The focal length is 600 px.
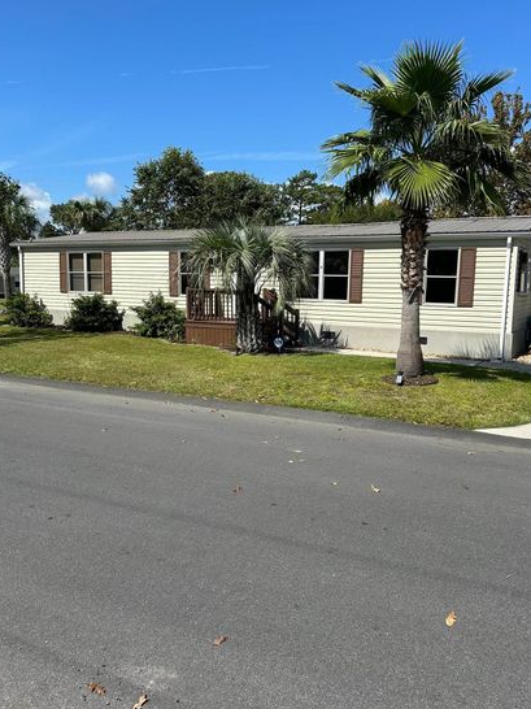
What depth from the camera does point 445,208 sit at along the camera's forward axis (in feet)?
33.3

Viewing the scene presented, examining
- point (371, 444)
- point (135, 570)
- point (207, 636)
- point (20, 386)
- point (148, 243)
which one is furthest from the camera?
point (148, 243)

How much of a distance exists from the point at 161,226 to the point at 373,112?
31753mm

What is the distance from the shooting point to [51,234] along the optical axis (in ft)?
234

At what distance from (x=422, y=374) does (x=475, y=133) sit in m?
4.06

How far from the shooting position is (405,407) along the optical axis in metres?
8.64

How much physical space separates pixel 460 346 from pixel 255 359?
5.24 m

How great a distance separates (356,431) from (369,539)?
11.1ft

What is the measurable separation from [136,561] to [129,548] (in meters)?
0.20

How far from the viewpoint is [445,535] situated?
4.26 m

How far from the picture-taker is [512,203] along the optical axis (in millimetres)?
30799

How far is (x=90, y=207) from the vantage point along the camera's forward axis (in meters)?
44.1

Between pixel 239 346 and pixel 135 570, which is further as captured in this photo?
pixel 239 346

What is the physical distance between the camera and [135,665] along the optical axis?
276 centimetres

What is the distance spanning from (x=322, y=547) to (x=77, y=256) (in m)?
19.2

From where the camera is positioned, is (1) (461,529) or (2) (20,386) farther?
(2) (20,386)

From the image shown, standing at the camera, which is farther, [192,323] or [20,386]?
[192,323]

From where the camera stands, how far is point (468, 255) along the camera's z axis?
47.8 ft

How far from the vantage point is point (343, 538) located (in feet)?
13.7

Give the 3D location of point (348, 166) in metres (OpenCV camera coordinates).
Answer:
(1.37, -3.10, 9.86)

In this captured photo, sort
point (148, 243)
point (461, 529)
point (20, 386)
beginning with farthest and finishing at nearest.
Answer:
point (148, 243)
point (20, 386)
point (461, 529)

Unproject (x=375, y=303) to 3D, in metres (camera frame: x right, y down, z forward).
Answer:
(2.96, -1.38, 16.01)

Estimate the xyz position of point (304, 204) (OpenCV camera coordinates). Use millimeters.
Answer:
(3146, -12097, 48178)
